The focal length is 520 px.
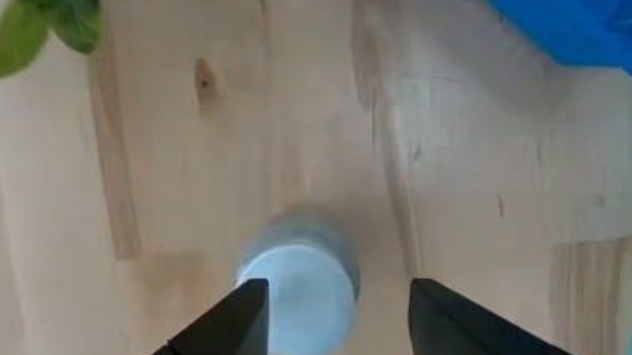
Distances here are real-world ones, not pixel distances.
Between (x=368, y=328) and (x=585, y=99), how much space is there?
12.7 centimetres

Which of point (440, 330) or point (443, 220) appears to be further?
point (443, 220)

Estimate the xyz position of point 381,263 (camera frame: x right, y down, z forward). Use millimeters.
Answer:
(26, 35, 210)

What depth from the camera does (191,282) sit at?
0.210 meters

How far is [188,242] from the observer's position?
21.0 cm

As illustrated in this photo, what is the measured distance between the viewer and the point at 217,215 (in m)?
0.210

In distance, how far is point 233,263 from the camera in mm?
210

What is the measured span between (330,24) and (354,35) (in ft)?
0.035

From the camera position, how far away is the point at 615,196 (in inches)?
8.31

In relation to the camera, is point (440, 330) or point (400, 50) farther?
point (400, 50)

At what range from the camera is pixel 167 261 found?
8.26 inches

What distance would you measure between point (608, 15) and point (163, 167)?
186mm

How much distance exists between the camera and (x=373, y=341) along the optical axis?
210 mm

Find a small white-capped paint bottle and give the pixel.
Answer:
(298, 296)

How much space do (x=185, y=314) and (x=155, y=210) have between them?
0.045 m

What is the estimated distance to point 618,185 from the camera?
21.1 centimetres

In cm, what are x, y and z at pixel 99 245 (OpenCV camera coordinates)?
(-9.0, 2.9, 21.0)
